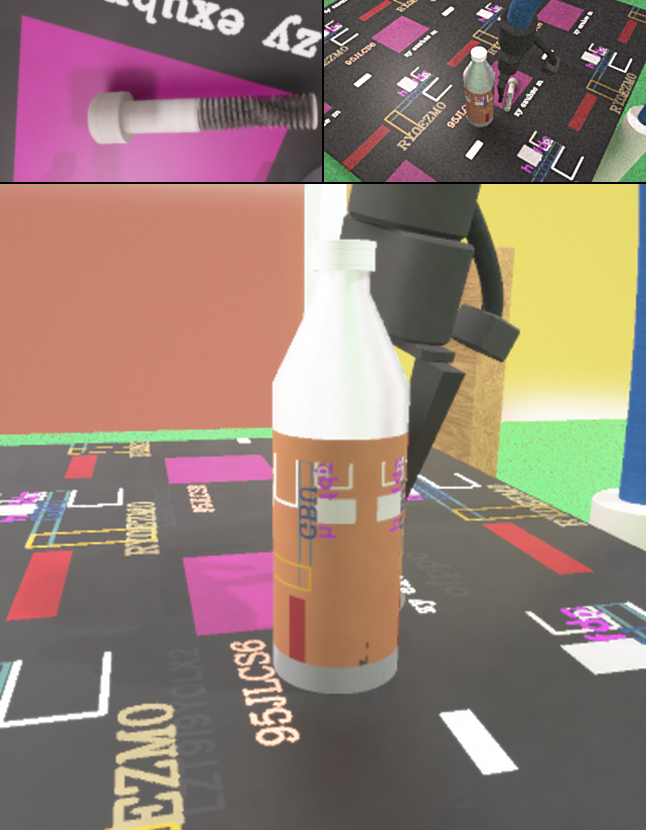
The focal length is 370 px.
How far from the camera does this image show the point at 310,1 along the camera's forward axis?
0.493 ft

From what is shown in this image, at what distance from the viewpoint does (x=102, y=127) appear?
0.555 feet

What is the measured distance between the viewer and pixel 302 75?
0.535 ft

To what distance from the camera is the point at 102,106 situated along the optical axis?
170mm

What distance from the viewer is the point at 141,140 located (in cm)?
19.7

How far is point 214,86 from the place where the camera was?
0.17m

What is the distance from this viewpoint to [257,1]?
0.509 ft

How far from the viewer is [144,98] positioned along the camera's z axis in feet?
0.61

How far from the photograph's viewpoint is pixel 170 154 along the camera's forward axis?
0.645 ft
